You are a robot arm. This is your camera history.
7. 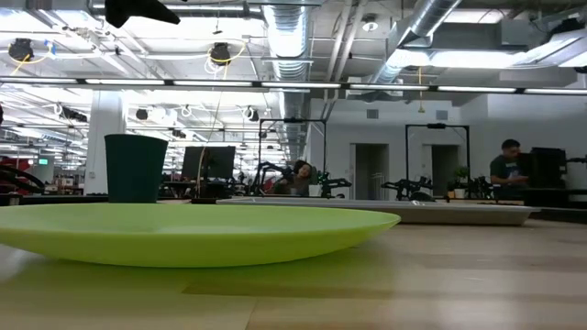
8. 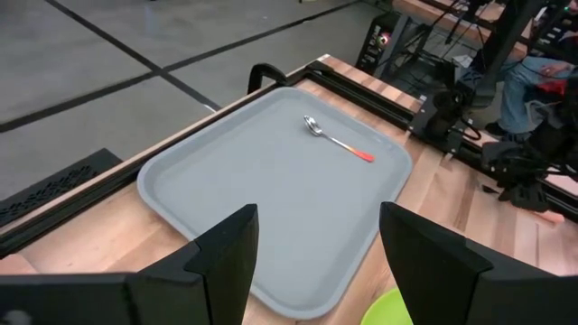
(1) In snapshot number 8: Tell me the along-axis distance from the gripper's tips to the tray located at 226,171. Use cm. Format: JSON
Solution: {"estimate_cm": 39.2}
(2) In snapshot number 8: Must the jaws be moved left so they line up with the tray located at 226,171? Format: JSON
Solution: {"estimate": true}
